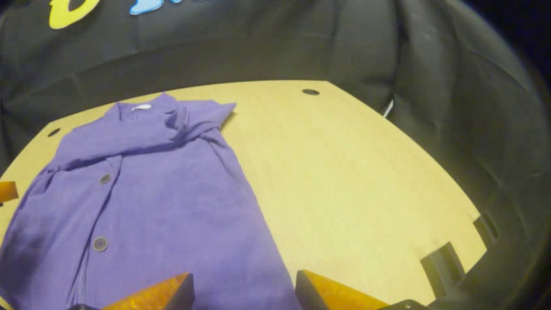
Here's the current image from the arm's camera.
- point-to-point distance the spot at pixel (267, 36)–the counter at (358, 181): 58.8 centimetres
